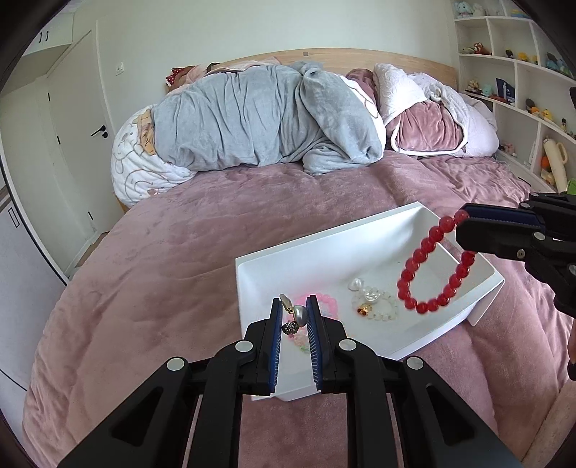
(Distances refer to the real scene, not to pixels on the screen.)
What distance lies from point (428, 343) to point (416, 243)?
0.561 ft

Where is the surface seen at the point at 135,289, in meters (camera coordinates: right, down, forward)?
(-0.323, 0.085, 0.374)

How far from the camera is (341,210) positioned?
0.48 m

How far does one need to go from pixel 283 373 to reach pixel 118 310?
34.8 cm

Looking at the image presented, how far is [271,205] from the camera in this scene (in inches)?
22.08

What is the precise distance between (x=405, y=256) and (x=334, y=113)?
0.47 m

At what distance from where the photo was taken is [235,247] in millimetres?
461

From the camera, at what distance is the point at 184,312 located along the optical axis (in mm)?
339

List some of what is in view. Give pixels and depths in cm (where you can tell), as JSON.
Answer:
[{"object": "pink bracelet", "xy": [329, 304]}, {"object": "white tray", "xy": [317, 248], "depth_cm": 28.9}]

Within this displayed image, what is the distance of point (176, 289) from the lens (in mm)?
379

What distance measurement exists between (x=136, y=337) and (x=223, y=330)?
166mm

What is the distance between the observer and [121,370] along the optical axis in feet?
0.77

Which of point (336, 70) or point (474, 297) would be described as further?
point (336, 70)

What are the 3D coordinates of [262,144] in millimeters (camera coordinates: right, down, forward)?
(-101, -376, 738)

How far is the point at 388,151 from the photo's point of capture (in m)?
0.69

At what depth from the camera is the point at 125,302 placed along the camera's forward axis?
346mm

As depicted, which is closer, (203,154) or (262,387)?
(262,387)

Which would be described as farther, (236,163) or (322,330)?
(236,163)
